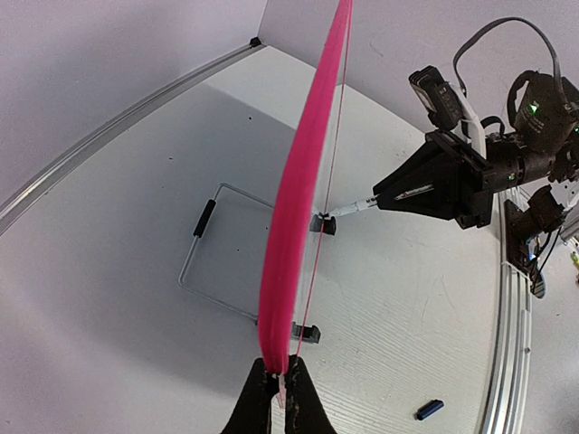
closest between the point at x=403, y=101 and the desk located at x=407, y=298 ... desk located at x=407, y=298
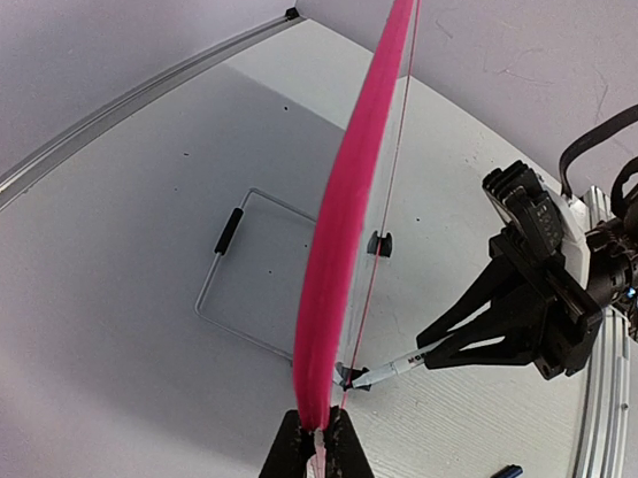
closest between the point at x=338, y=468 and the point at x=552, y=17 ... point at x=338, y=468
